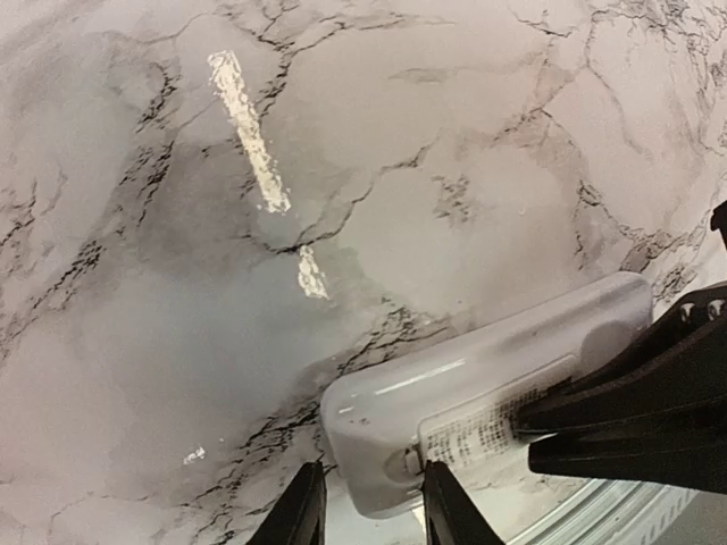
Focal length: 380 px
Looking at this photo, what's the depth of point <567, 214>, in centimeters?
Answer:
12.8
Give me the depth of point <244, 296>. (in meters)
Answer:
0.102
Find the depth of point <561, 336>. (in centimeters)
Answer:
10.9
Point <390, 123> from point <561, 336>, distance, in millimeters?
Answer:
84
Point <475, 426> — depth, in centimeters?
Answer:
9.6
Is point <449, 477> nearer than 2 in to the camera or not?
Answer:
No.
